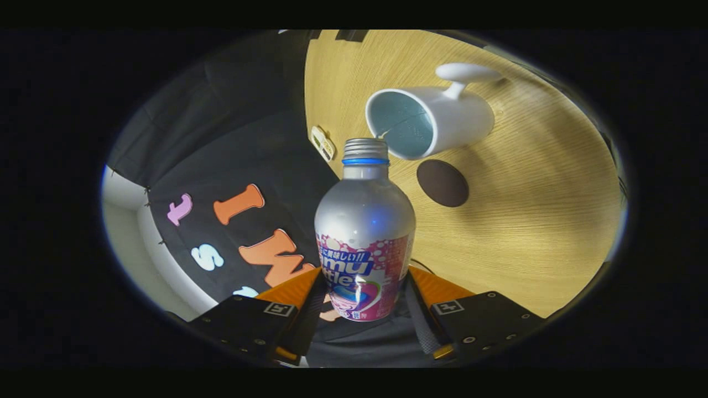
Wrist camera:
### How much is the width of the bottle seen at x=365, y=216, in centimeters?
Around 5.9 centimeters across.

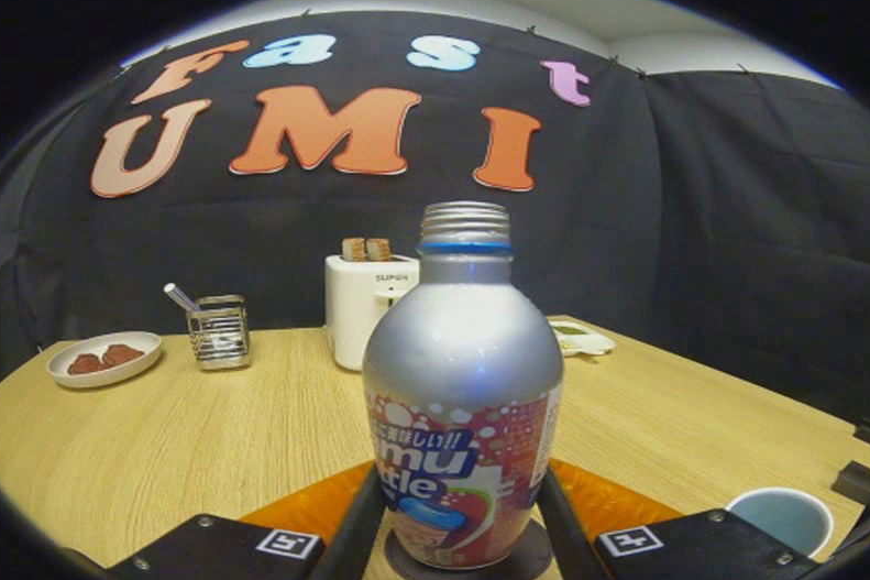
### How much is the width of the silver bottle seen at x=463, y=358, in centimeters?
Around 6.1 centimeters across.

